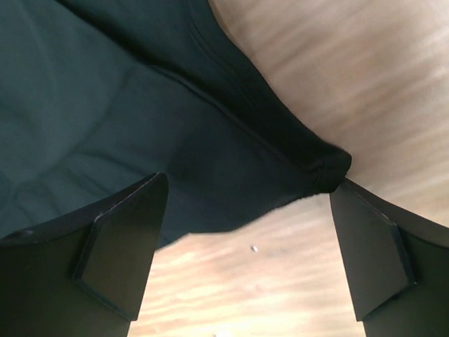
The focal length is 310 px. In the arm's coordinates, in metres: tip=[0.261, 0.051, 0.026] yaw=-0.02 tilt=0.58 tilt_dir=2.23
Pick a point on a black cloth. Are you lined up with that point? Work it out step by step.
Black cloth: at (125, 84)
Spot straight below the gripper: (253, 174)
Error right in the image ~ -0.073 m
Error up in the image ~ 0.040 m
Image right, in the arm's axes = (cos(yaw), sin(yaw)) = (cos(-0.02), sin(-0.02)) = (1.000, -0.020)
Image up, in the arm's axes = (-sin(yaw), cos(yaw)) = (0.020, 1.000)
Move = error right * image right + error up * image up = -0.073 * (1.000, -0.020) + 0.040 * (0.020, 1.000) = (-0.072, 0.041) m
Goal = tip + move = (0.261, 0.051) + (-0.072, 0.041) = (0.189, 0.092) m
Distance to move = sqrt((-0.072)**2 + 0.041**2) = 0.083 m
Lined up (within 0.02 m)? 0.083 >= 0.02, so no
